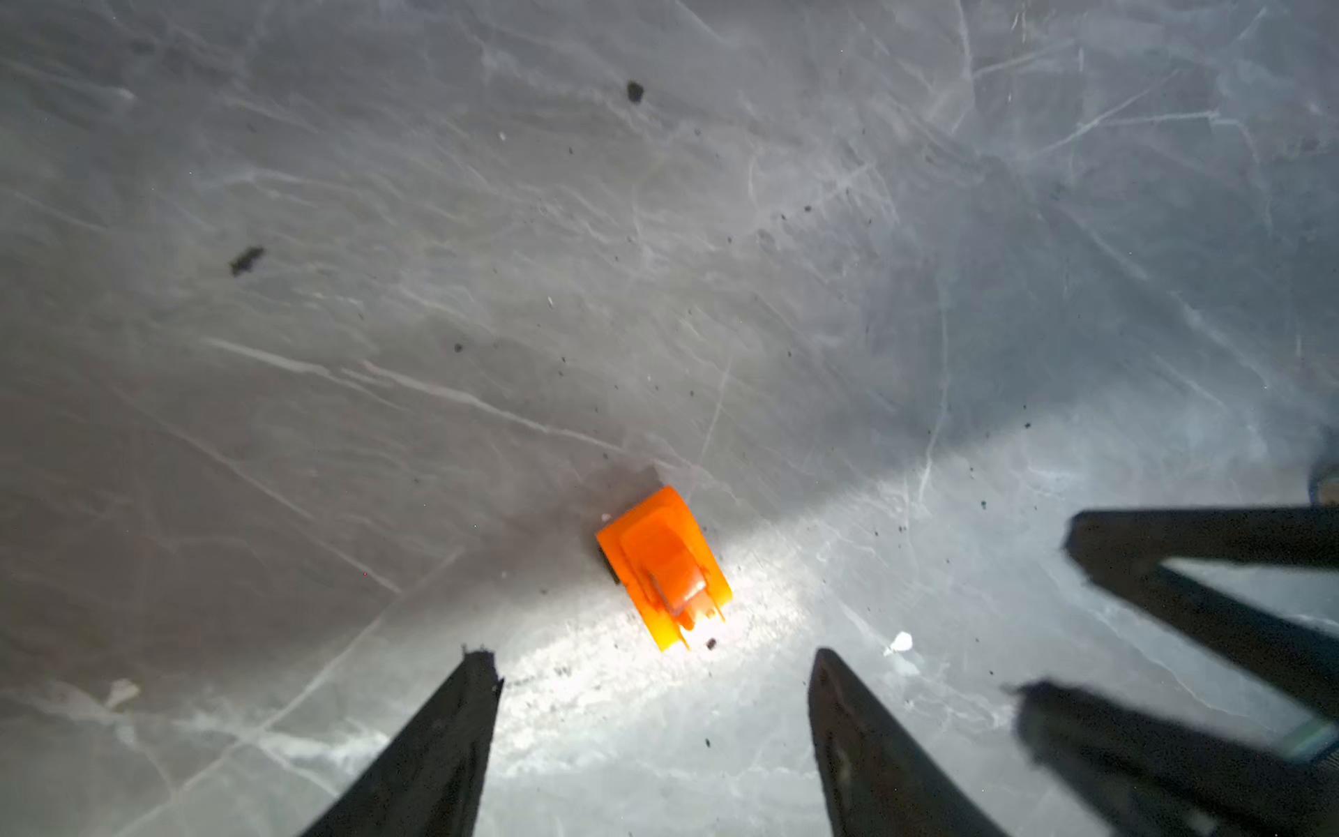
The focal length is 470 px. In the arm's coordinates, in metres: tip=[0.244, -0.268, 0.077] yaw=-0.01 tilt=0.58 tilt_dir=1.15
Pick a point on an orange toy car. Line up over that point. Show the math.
Orange toy car: at (653, 545)
Going straight down, the gripper lands at: (599, 585)
Gap right in the picture ≈ 0.014 m
Gap up in the picture ≈ 0.015 m
Picture right, in the arm's axes = (cos(yaw), sin(yaw)) = (cos(-0.01), sin(-0.01)) = (1.000, -0.010)
Picture up, in the arm's axes = (-sin(yaw), cos(yaw)) = (0.010, 1.000)
Move = gap right · picture right + gap up · picture up = 0.014 · (1.000, -0.010) + 0.015 · (0.010, 1.000) = (0.014, 0.015) m
Goal = tip + move = (0.244, -0.268) + (0.014, 0.015) = (0.258, -0.253) m
Length of the move = √(0.014² + 0.015²) = 0.021 m
Already lined up (within 0.02 m)? 0.021 ≥ 0.02, so no
